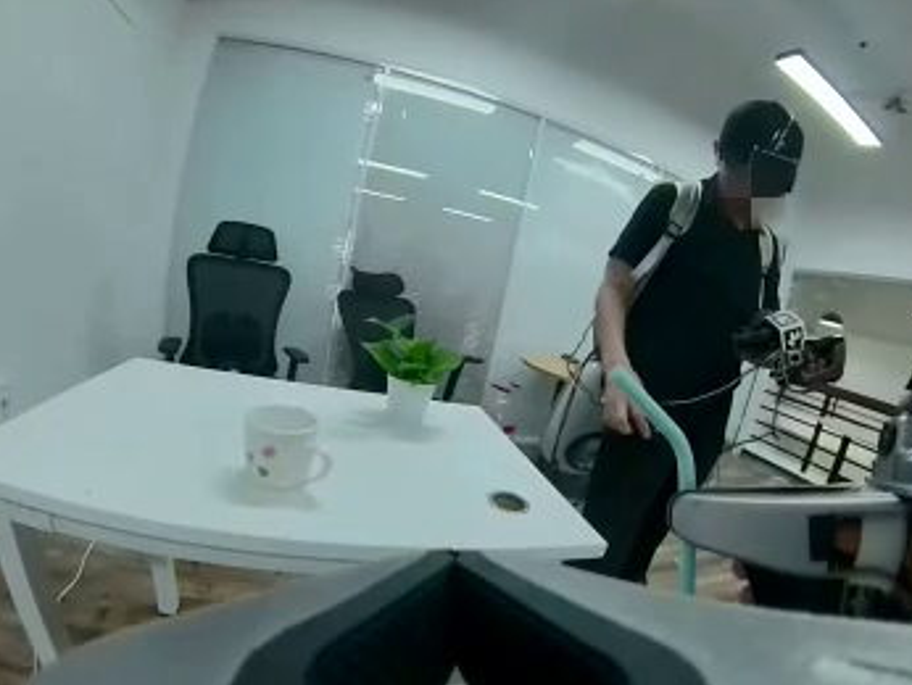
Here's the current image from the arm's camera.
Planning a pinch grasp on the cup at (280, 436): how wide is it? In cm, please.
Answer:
Around 9.0 cm
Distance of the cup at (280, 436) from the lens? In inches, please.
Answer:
Around 18.0 in
